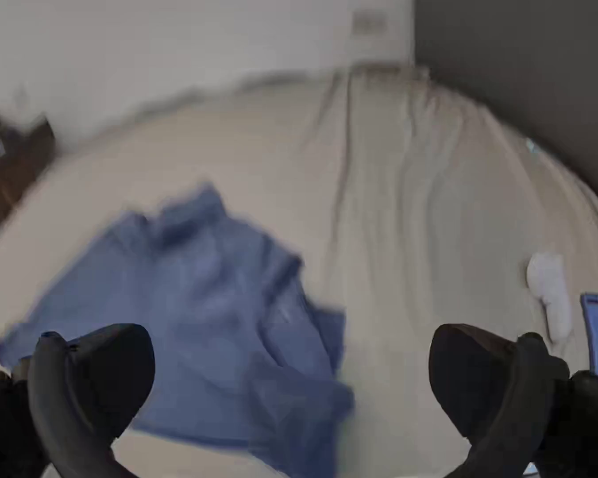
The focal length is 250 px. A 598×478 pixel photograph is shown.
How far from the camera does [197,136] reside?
2.758ft

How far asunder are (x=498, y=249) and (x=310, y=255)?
31.6 cm

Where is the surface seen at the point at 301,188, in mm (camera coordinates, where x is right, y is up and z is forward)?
(5, 105, 519)

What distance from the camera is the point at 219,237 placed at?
1.435 feet

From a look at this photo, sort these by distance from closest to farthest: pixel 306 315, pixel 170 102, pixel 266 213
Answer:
pixel 306 315
pixel 266 213
pixel 170 102

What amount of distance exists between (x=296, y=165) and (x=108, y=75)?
124.1cm

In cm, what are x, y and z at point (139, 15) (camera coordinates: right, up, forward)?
(-76.7, 104.6, 70.0)

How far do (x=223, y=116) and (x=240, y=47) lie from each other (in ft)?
1.26

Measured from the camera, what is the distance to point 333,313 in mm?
322

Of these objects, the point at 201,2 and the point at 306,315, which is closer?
the point at 306,315

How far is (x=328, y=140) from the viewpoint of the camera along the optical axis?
0.66m

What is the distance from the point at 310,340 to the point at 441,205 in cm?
33.8

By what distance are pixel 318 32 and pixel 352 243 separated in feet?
3.63

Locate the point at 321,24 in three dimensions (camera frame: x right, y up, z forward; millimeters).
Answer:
(118, 1001, 887)

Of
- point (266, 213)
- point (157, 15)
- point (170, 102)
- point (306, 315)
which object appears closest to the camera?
point (306, 315)

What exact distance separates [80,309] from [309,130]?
0.76 metres

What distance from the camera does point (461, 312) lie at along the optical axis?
28.7cm

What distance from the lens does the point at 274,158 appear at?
629mm

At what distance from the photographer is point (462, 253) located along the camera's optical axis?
34.4 cm

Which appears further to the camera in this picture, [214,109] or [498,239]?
[214,109]

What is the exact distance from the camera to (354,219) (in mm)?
434

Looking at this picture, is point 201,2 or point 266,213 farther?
point 201,2

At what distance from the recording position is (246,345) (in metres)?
0.30
